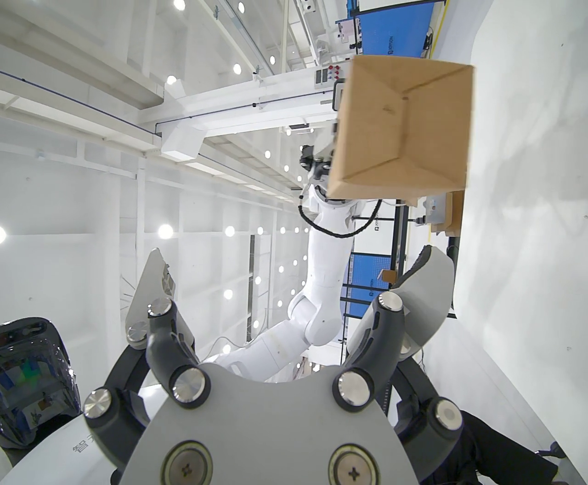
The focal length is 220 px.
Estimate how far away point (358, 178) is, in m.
0.148
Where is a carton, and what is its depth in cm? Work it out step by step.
Location: (404, 129)
Opposite edges: (338, 124), (470, 136)
Apparent size = √((470 - 338)² + (136 - 124)²) = 133 px
Physical size ≈ 9.2 cm
Depth = focal length × physical size / apparent size = 220 × 9.2 / 133 = 15.2 cm
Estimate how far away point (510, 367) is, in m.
0.261
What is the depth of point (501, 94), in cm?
30.2
